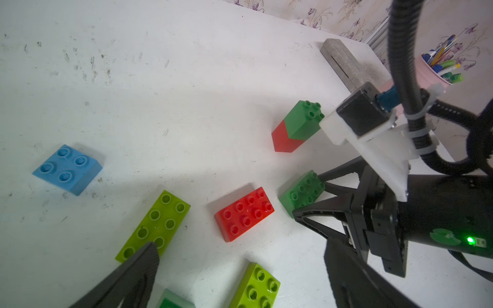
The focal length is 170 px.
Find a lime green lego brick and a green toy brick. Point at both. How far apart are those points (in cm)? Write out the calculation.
Lime green lego brick: at (160, 223), depth ≈ 16.0 cm
Green toy brick: at (305, 116), depth ≈ 21.4 cm
Gap across the image ≈ 18.6 cm
Depth gap = 21.4 − 16.0 = 5.4 cm
Distance = √(gap across the image² + depth gap²) = √(18.6² + 5.4²) = 19.4 cm
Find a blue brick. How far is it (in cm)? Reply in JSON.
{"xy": [69, 169], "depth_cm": 15.4}
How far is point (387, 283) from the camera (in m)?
0.064
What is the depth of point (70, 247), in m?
0.147
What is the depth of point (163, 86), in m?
0.250
